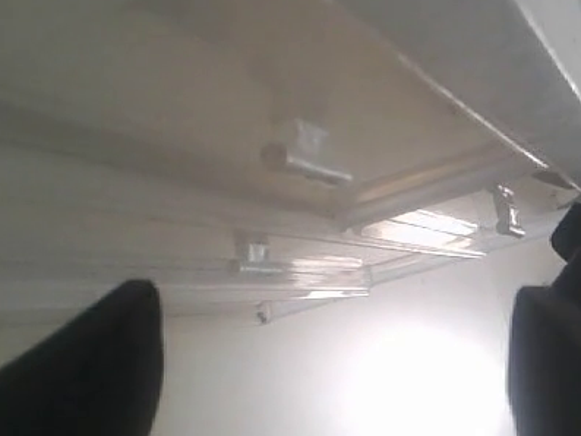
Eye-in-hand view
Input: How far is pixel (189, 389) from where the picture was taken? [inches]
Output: 15.4 inches.
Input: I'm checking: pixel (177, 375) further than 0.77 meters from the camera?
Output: No.
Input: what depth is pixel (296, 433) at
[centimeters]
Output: 46.1 centimeters.
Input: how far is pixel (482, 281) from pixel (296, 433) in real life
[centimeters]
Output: 50.0 centimeters.
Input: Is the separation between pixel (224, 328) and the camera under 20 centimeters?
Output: No.
